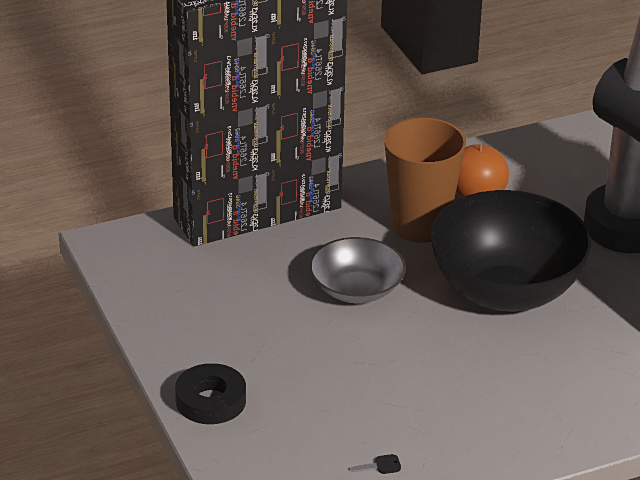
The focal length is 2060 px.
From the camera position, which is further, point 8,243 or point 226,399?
point 8,243

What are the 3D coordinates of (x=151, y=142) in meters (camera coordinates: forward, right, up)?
(3.962, -0.324, 0.187)

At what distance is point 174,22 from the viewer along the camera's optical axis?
211.9 centimetres

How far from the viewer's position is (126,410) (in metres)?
3.348

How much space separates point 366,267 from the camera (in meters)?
2.218

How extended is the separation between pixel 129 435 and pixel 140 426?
27mm

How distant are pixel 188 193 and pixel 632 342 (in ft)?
1.633

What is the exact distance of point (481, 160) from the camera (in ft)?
7.505

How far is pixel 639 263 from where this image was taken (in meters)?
2.242

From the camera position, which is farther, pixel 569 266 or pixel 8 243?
pixel 8 243

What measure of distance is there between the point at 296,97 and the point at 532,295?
0.331 metres

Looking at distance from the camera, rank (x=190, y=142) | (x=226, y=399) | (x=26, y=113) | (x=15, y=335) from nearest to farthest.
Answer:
(x=226, y=399)
(x=190, y=142)
(x=15, y=335)
(x=26, y=113)

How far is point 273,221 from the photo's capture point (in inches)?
89.79

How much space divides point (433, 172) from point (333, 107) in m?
0.131

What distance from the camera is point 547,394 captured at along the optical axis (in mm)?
2067

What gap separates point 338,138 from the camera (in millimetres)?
2253

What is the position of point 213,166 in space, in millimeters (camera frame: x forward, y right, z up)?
(2200, -114, 78)
